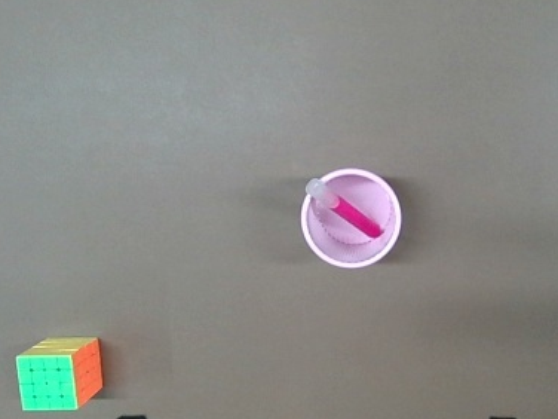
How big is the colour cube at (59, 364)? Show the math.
Real span ≈ 7.7 cm
Opposite edges: (59, 338), (59, 409)
Apparent span = 409 - 338 = 71 px
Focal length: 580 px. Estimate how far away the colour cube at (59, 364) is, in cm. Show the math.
Depth = focal length · real span / apparent span = 580 · 7.7 / 71 = 62.9 cm
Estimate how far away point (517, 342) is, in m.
0.629
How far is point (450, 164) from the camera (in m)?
0.605
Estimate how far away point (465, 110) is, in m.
0.597
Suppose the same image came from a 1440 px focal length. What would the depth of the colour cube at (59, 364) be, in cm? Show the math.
Depth = focal length · real span / apparent span = 1440 · 7.7 / 71 = 156.2 cm
